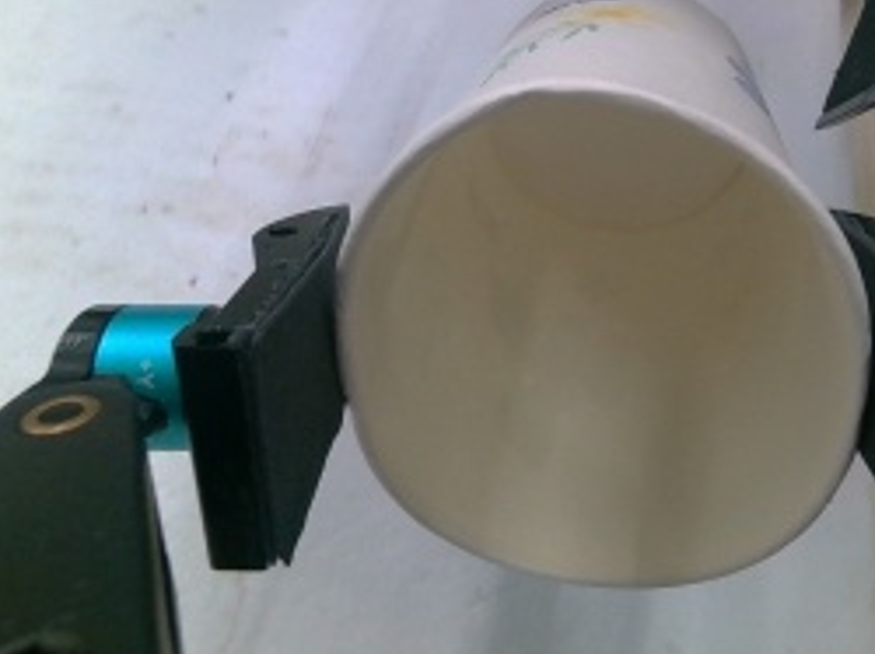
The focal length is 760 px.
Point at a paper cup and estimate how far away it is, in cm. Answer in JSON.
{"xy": [603, 320], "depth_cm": 12.8}
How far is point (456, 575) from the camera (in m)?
0.170
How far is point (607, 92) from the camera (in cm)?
7.6
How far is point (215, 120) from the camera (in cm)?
23.9
